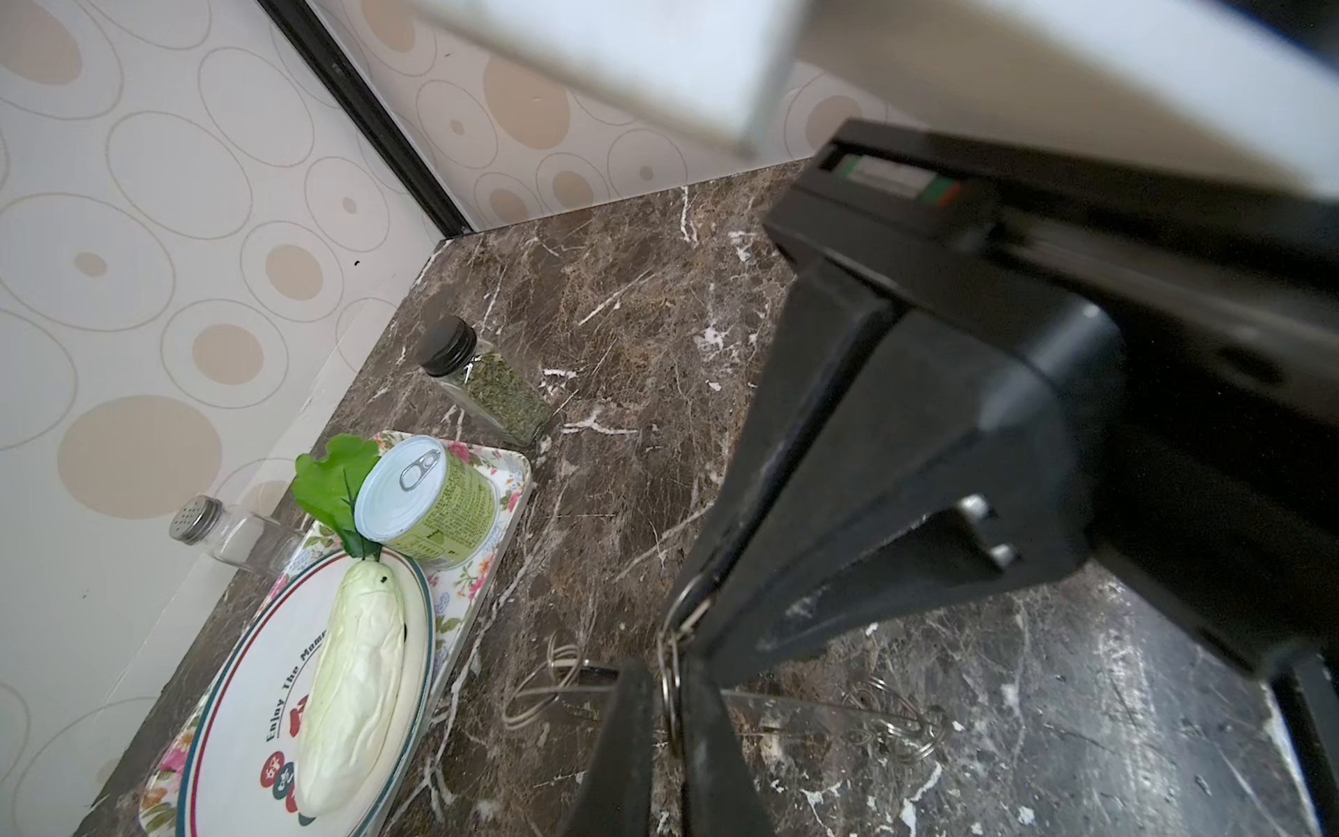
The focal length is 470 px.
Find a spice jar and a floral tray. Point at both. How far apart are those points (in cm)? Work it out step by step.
Spice jar: pixel (462, 361), depth: about 32.5 cm
Floral tray: pixel (457, 585), depth: about 34.1 cm
Offset across the image: about 15.2 cm
Depth offset = 34.1 - 32.5 = 1.6 cm
Straight-line distance = sqrt(offset across the image^2 + depth offset^2) = sqrt(15.2^2 + 1.6^2) = 15.3 cm
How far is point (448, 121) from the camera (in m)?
0.593
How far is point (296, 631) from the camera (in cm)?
35.8
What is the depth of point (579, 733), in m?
0.263
